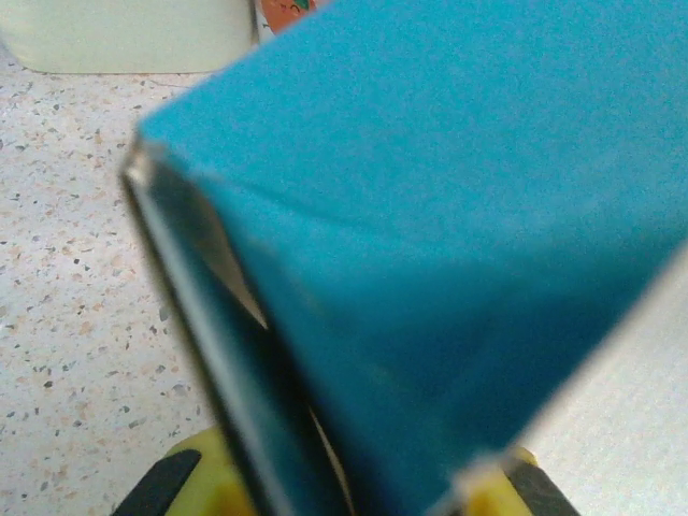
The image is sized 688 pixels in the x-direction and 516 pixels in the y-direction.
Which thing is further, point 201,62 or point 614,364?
point 201,62

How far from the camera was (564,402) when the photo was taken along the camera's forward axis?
0.146 meters

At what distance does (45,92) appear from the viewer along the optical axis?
196mm

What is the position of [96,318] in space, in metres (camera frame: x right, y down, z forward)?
(-0.088, 0.022, 0.148)

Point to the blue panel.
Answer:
(452,216)

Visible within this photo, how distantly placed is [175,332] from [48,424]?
0.046 m

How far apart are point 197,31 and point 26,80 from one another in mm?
88

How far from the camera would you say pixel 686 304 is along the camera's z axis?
0.167 meters

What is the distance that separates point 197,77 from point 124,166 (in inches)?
2.41

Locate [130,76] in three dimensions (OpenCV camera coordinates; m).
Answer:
(-0.105, -0.089, 0.204)

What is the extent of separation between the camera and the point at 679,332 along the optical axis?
161 millimetres

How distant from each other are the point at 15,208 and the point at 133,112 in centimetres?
6.5

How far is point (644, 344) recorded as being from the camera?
158mm

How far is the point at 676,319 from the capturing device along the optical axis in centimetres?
16.4

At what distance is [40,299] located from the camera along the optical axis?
0.149 m

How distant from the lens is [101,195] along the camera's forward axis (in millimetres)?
172

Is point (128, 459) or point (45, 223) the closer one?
point (128, 459)

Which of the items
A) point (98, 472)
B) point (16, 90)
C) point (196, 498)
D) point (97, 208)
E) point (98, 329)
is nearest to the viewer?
point (196, 498)
